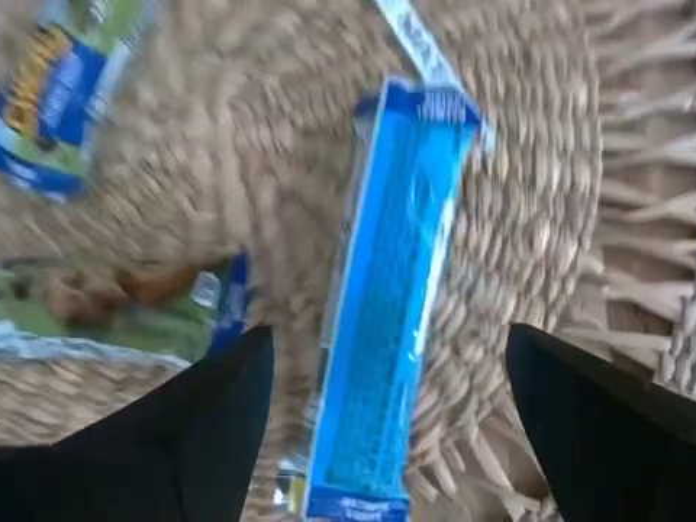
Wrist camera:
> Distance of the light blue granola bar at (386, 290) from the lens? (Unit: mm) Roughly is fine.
The light blue granola bar at (386, 290) has a depth from the camera of 136 mm.
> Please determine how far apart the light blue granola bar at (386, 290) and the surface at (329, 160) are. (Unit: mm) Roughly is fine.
The 3D distance between the light blue granola bar at (386, 290) and the surface at (329, 160) comes to 51 mm.
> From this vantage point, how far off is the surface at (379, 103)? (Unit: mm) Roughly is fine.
Looking through the camera, the surface at (379, 103) is about 140 mm away.
